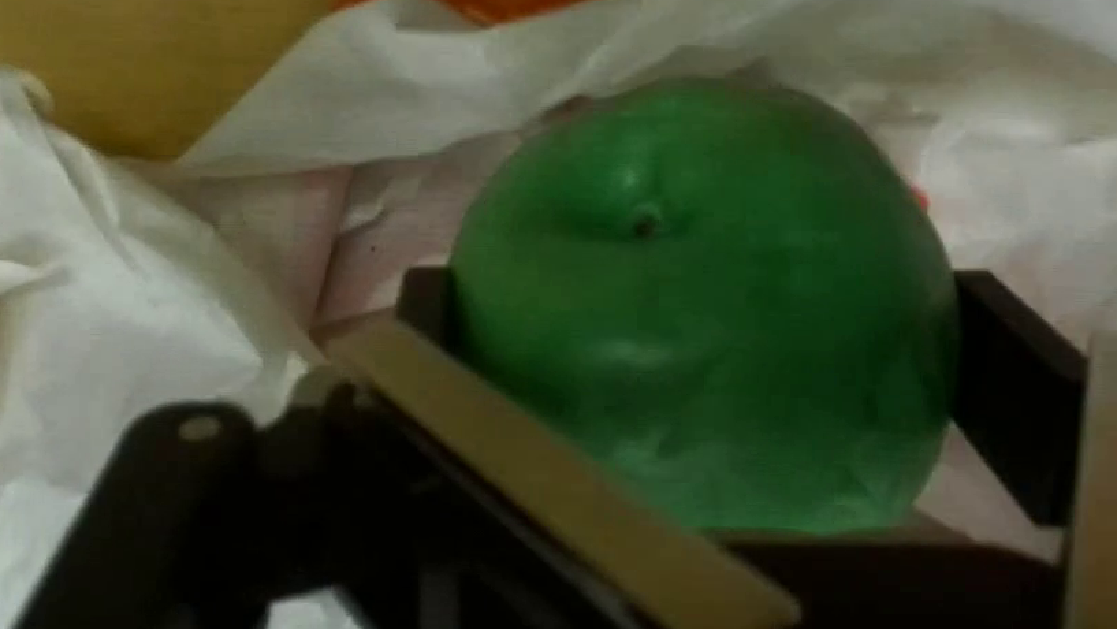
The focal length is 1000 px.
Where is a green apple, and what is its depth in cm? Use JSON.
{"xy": [699, 220], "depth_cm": 14.0}
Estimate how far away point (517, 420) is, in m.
0.103
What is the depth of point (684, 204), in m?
0.143
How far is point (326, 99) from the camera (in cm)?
23.7
